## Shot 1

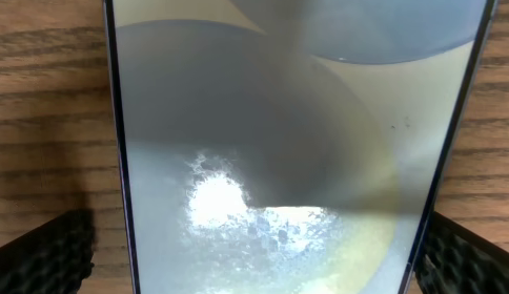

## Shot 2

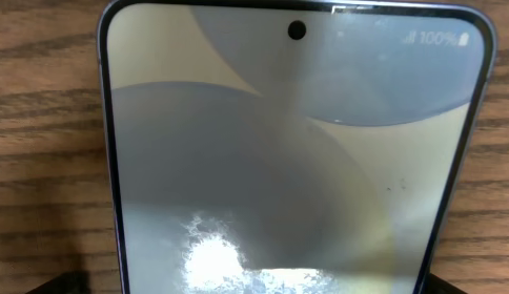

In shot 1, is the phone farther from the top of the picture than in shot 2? No.
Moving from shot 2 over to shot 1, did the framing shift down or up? Down.
